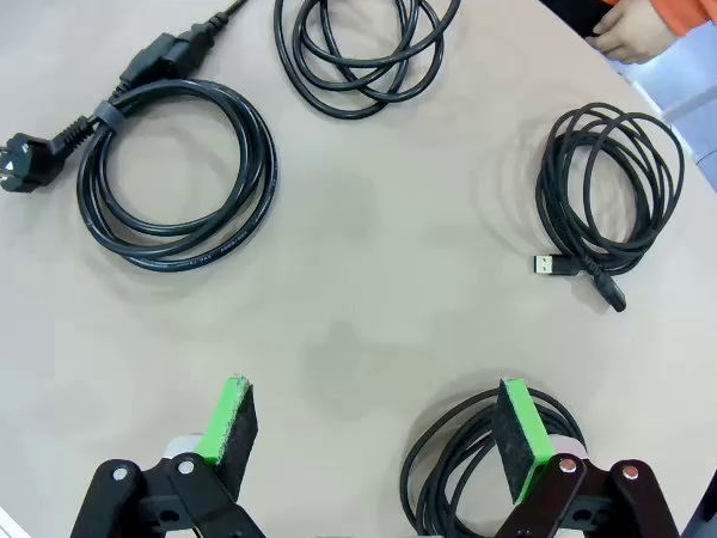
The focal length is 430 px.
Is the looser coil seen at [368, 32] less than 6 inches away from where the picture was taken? No
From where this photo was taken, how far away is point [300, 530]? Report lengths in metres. 0.233 metres
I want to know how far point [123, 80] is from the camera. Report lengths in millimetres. 234 millimetres
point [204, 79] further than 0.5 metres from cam No
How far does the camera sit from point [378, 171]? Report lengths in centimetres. 27.1 centimetres
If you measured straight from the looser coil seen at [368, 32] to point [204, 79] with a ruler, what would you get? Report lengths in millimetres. 122 millimetres
